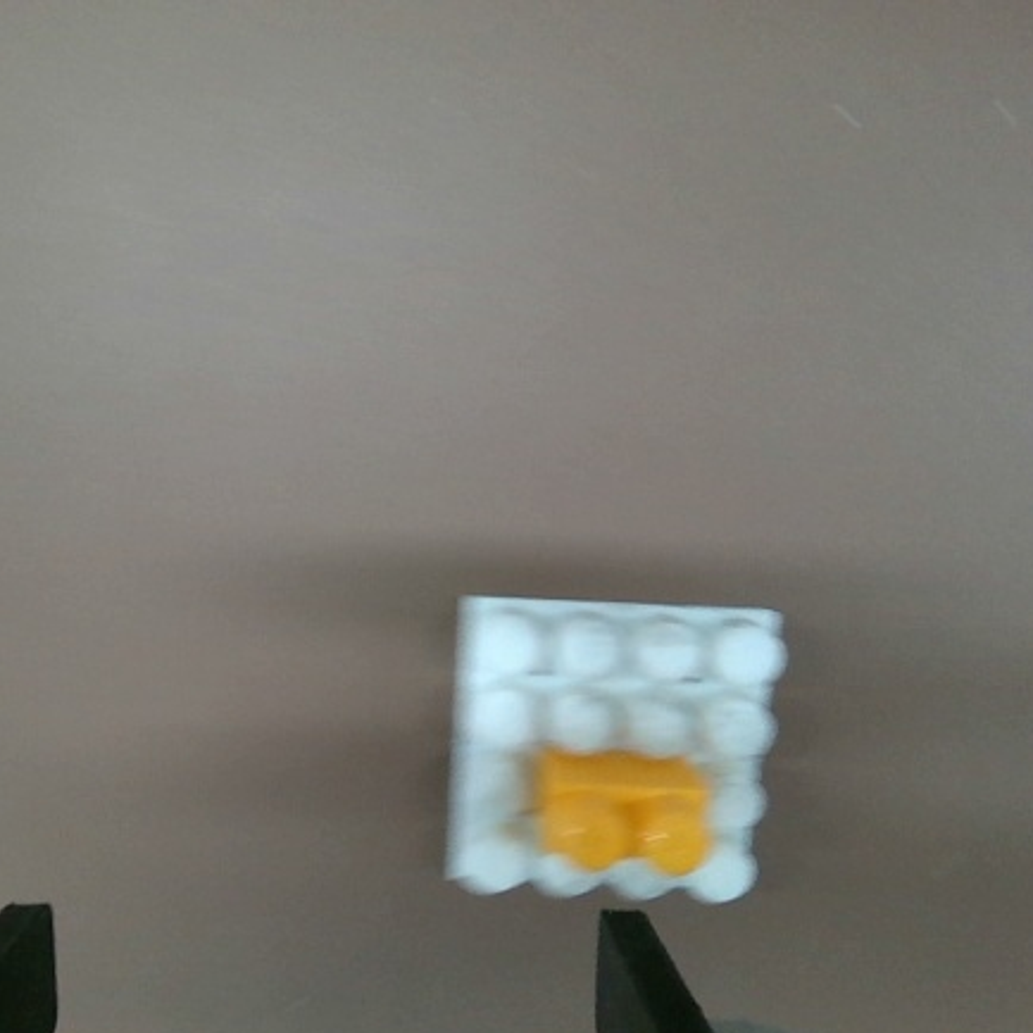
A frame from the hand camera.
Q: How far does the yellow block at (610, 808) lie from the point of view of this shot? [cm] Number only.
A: 34.3
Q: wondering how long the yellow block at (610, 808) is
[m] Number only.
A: 0.062
